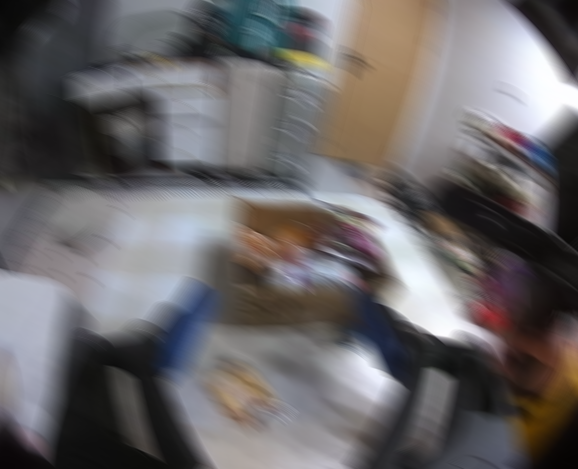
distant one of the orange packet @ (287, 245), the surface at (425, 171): surface at (425, 171)
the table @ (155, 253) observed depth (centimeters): 42.1
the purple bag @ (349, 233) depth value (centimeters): 35.3
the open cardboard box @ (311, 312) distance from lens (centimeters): 31.6
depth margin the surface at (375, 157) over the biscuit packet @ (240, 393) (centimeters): 236.3
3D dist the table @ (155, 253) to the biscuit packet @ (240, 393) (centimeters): 33.0
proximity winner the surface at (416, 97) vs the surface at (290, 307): surface at (290, 307)
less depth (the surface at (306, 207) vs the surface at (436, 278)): surface at (306, 207)
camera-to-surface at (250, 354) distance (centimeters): 31.1
